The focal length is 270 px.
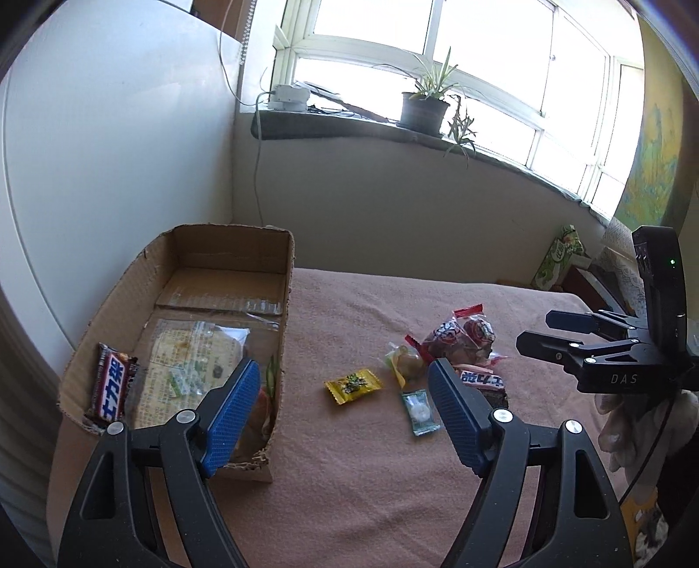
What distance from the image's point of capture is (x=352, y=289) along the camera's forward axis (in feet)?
1.105

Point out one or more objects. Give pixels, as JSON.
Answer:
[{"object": "cardboard box", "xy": [280, 315]}, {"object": "chocolate bar", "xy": [112, 385]}]

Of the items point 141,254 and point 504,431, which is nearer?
point 504,431

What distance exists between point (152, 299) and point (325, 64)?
1389mm

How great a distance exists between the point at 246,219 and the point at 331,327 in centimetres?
56.6

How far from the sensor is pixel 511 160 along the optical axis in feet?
4.258

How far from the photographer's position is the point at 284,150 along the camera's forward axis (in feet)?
2.016

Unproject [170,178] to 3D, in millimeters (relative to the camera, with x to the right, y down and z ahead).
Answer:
(-277, -177, 335)

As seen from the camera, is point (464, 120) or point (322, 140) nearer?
point (464, 120)

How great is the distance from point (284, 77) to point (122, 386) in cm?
140.8

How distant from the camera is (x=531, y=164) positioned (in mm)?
1323

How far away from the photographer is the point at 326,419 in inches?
7.85

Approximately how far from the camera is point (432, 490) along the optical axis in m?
0.156

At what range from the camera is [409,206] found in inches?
28.75

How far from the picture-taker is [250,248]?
31.0cm

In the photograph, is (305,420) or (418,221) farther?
(418,221)

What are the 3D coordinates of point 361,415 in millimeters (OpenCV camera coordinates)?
(14, 104, 206)

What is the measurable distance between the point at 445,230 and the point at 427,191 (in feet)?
0.482
